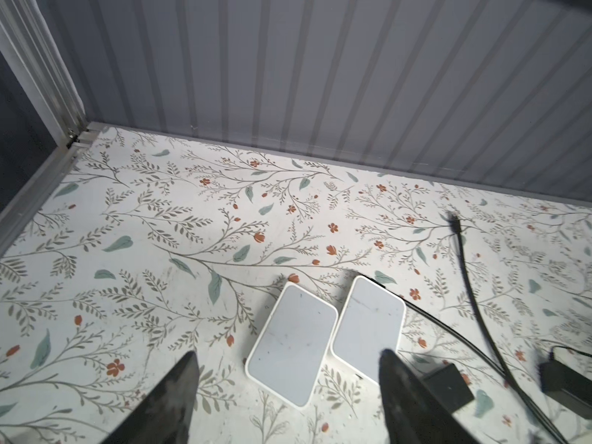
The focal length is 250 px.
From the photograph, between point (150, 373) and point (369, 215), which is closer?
point (150, 373)

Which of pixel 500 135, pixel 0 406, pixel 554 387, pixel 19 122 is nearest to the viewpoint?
pixel 0 406

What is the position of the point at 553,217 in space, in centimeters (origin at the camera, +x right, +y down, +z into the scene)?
(52.8, -0.9, 52.8)

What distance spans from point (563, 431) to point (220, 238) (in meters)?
0.452

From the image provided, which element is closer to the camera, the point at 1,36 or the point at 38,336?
the point at 38,336

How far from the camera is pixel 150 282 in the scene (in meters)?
0.285

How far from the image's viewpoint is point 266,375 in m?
0.238

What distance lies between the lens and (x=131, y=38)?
357mm

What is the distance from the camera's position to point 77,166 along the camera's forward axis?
1.168 feet

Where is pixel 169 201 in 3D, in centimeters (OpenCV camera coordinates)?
(-18.4, -2.7, 35.4)

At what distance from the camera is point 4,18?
30.8 cm

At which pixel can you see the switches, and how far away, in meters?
(292, 342), 0.260 meters

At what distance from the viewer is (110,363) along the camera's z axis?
0.767ft

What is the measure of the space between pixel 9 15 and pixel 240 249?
0.411 meters

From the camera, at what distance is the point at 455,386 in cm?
26.7

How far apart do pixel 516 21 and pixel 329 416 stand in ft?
1.737

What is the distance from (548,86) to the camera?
0.423 m

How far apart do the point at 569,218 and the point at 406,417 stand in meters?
0.710
